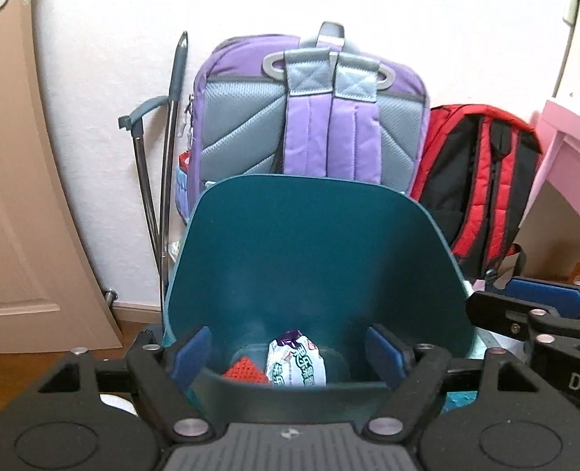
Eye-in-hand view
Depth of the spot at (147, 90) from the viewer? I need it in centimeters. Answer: 49.9 cm
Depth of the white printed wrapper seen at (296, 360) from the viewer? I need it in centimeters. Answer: 44.7 cm
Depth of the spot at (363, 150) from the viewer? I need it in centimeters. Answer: 37.5 cm
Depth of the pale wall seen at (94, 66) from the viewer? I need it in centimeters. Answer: 45.4 cm
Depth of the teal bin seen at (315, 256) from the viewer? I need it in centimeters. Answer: 39.4 cm
